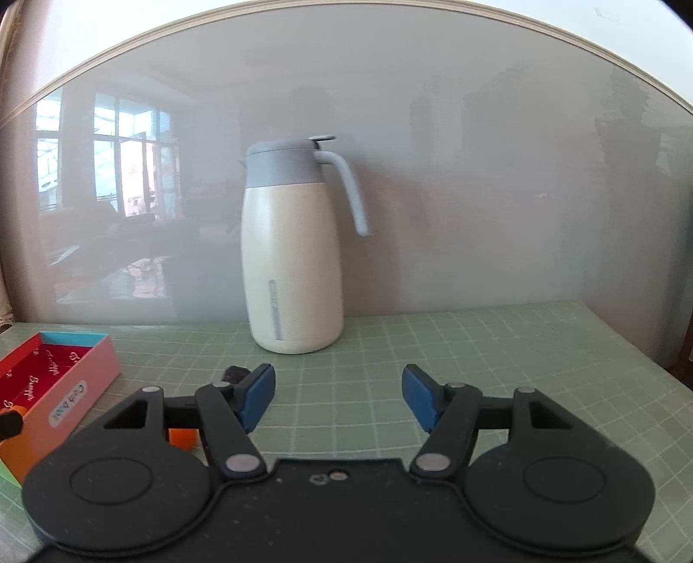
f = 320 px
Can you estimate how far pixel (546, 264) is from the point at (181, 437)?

60.2 centimeters

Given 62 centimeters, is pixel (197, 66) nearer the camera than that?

Yes

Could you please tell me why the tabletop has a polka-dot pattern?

It doesn't; the pattern is a grid of lines.

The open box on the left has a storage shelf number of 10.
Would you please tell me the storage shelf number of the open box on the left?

10

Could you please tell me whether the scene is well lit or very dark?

Well lit

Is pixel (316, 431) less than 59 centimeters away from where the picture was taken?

Yes

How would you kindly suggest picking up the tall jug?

Grip its handle and keep it upright.

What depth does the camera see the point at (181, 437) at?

21.9 centimeters

